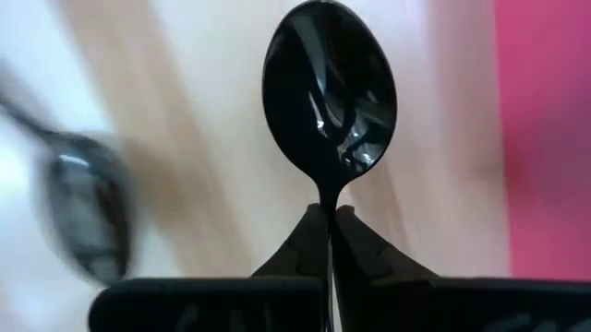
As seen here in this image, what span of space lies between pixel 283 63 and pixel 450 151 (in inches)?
3.56

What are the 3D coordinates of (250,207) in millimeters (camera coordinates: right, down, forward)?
(-22, 20, 146)

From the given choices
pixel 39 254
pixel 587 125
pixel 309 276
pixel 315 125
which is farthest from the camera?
pixel 39 254

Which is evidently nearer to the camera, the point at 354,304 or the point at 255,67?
the point at 354,304

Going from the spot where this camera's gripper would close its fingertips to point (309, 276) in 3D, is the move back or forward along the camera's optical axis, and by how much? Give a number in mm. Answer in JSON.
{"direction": "back", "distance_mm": 50}

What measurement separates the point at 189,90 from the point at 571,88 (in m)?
0.16

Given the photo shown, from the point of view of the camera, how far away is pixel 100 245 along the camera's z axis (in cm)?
14.2

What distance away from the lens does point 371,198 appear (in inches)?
5.59

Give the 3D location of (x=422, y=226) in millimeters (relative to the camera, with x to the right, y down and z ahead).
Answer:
(61, 29, 144)

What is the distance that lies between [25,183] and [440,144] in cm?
20.4

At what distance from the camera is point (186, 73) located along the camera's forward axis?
0.441 feet

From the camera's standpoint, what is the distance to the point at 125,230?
14.2 cm

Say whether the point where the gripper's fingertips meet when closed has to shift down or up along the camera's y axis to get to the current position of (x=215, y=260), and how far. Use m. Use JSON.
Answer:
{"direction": "down", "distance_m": 0.029}

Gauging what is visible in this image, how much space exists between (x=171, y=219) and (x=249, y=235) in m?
0.04

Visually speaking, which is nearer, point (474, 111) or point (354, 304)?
point (354, 304)

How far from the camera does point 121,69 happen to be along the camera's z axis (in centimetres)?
13.5

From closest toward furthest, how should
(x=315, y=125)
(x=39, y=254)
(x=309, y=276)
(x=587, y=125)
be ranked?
1. (x=309, y=276)
2. (x=315, y=125)
3. (x=587, y=125)
4. (x=39, y=254)

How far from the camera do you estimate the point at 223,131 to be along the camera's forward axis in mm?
139

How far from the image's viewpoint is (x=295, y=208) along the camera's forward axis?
0.476 feet

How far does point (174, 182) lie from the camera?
0.477 ft

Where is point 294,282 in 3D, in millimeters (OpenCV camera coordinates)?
(0, 14, 36)

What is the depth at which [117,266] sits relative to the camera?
147mm

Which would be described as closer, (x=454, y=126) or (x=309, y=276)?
(x=309, y=276)

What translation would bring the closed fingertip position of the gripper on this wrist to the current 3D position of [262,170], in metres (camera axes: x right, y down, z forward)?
(-0.026, -0.017, 0.033)

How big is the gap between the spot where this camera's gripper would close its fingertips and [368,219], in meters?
0.04

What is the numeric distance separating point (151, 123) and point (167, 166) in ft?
0.07

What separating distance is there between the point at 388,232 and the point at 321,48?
0.315 feet
